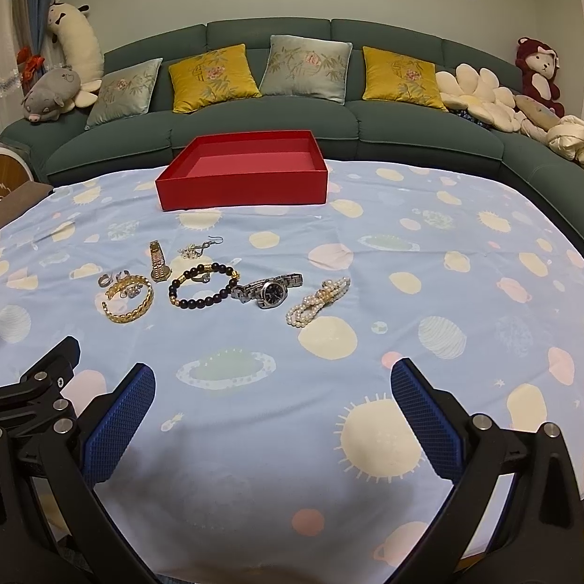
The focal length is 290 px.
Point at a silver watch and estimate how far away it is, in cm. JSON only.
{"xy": [271, 292], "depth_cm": 25.9}
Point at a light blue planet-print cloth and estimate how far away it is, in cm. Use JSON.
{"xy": [274, 459], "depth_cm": 15.7}
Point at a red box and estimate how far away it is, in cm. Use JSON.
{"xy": [224, 160], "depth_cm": 54.3}
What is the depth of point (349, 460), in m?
0.15
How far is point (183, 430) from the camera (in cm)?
17.3
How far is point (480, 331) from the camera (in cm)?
21.5
